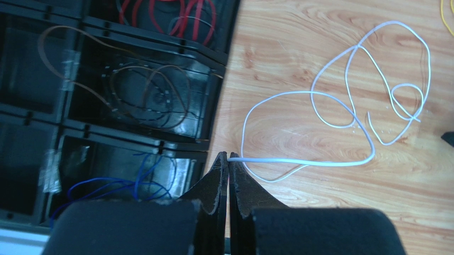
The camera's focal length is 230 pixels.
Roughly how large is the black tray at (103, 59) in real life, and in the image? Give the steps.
True size: about 17.3 cm
Edges: (77, 76), (216, 106)
Apparent size = sqrt((216 - 77)^2 + (106 - 76)^2) = 142 px
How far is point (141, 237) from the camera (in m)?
0.030
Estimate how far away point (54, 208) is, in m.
0.275
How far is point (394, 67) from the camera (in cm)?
36.5
